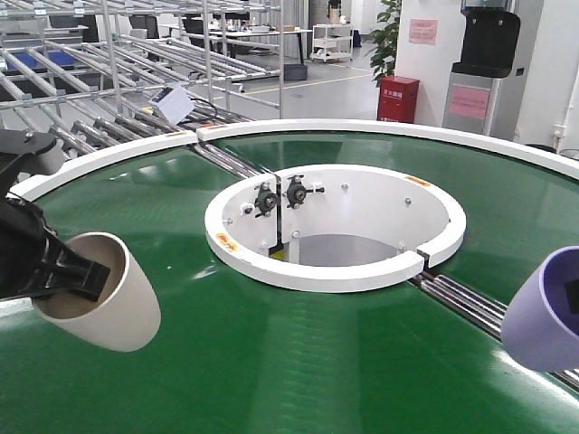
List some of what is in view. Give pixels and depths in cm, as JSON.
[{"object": "grey water dispenser", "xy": [487, 97], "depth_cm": 332.0}]
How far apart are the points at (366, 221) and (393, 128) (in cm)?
54.9
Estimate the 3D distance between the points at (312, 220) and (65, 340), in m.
0.83
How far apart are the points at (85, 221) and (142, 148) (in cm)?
49.8
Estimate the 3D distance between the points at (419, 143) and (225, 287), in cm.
117.9
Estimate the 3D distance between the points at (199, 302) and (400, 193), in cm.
70.8
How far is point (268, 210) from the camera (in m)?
1.28
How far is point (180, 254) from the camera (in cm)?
99.0
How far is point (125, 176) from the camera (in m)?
1.42
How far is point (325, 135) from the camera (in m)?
1.84
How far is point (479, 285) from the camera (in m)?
0.89
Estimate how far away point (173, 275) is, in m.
0.93
